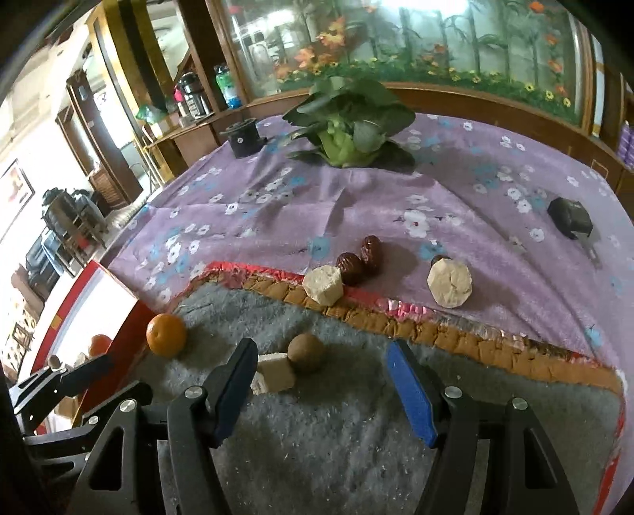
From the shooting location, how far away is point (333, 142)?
0.251m

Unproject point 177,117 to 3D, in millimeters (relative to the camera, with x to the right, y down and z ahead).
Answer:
(-1095, -1264, 1325)

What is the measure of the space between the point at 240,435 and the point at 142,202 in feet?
11.285

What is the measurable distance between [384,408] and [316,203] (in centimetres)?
19.7

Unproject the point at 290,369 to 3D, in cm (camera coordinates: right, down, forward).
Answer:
(-1.5, 4.7, 12.4)

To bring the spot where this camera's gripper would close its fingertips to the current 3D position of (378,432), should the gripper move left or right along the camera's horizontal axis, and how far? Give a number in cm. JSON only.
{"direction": "right", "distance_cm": 3.0}

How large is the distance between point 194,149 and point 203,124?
0.788 ft

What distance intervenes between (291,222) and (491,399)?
216 millimetres

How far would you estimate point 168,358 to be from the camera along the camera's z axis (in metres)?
0.159

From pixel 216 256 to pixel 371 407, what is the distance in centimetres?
18.5

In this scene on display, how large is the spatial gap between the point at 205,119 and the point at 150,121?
60.4cm

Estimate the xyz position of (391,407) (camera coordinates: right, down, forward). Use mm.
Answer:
(38, 67, 114)

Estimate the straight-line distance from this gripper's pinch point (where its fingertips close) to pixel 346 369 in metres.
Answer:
0.020

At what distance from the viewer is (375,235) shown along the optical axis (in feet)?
0.634

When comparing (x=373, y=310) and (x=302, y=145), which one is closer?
(x=373, y=310)

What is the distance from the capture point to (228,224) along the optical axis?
25.8cm

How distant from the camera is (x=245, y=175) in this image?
333 millimetres

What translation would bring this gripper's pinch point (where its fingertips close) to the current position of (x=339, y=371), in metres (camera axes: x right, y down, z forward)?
(0.010, 0.014, 0.003)

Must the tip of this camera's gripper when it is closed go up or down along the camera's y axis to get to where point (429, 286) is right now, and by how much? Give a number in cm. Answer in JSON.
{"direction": "up", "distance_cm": 3.4}

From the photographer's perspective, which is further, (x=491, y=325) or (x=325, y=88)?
(x=325, y=88)

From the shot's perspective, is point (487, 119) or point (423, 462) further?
point (487, 119)

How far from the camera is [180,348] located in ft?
0.500

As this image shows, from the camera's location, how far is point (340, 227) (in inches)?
8.12

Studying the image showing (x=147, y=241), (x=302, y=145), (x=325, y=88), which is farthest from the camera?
(x=302, y=145)

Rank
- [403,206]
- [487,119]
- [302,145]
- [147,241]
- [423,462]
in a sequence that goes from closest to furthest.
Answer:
[423,462] < [403,206] < [147,241] < [302,145] < [487,119]

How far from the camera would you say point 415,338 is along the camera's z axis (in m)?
0.130

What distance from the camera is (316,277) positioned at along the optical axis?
152 mm
